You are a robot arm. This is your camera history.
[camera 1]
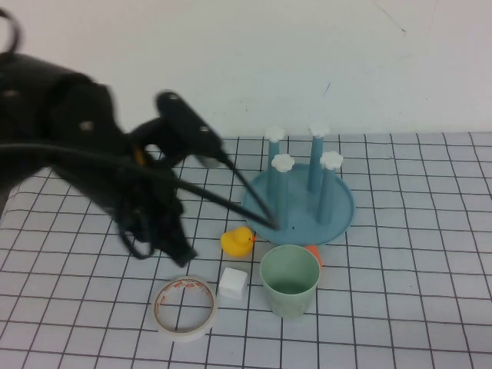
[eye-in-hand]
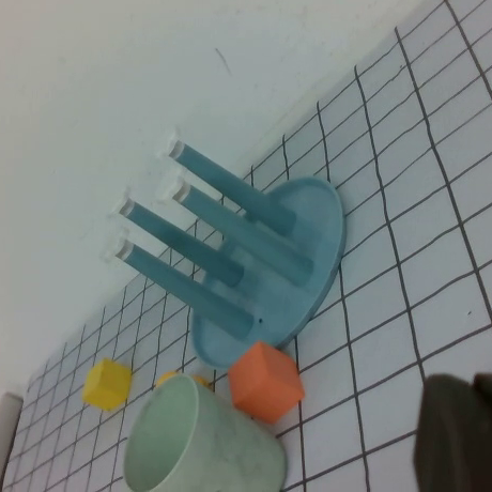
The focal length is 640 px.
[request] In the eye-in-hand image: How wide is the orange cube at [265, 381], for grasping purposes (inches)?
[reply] 1.8
